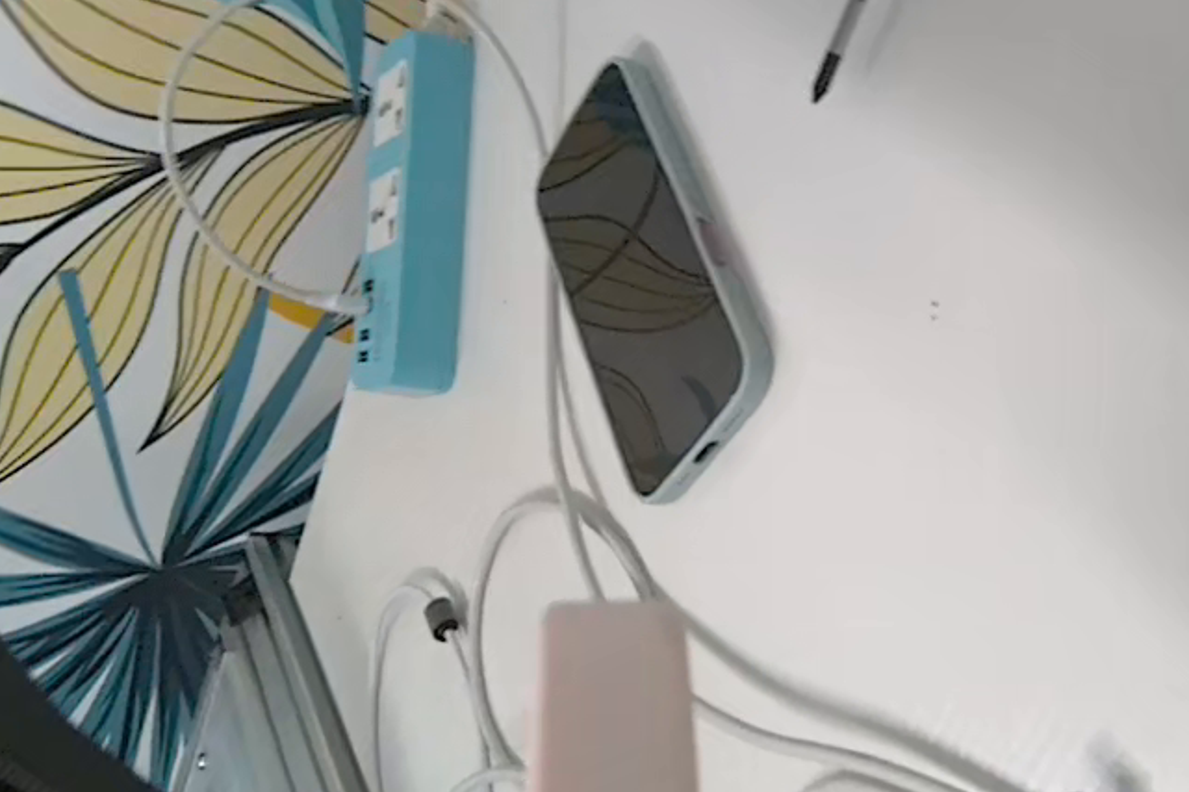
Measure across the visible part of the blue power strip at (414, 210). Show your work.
Real size ≈ 15.8 cm
Edge pixels: (402, 391), (427, 30)
Size in the image = √((427 − 402)² + (391 − 30)²) = 362 px
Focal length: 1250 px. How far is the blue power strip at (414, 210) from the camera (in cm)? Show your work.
Depth = focal length × real size ÷ size in the image = 1250 × 15.8 ÷ 362 = 54.6 cm
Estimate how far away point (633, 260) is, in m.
0.441
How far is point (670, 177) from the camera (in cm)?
43.1
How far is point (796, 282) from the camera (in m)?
0.386
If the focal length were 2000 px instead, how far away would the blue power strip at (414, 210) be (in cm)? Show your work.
Depth = focal length × real size ÷ size in the image = 2000 × 15.8 ÷ 362 = 87.3 cm
